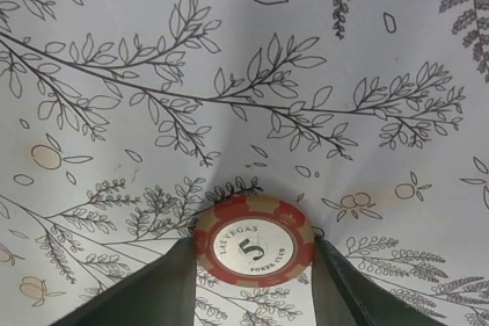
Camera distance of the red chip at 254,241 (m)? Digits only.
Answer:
0.144
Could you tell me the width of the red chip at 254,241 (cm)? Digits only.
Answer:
3.8
